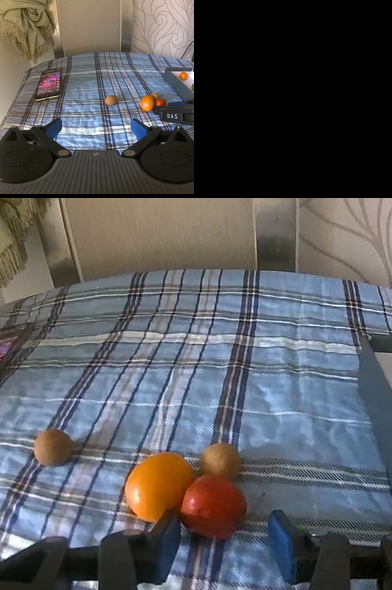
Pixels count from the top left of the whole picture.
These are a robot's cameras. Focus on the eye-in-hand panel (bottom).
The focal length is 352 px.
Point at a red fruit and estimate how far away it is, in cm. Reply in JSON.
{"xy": [213, 507], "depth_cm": 15.5}
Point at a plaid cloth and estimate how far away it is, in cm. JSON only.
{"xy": [218, 369], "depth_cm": 27.0}
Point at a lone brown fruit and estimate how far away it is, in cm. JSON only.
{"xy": [53, 446], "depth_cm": 20.1}
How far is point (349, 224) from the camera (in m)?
0.415
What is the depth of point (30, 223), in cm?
40.0
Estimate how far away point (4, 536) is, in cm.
17.2
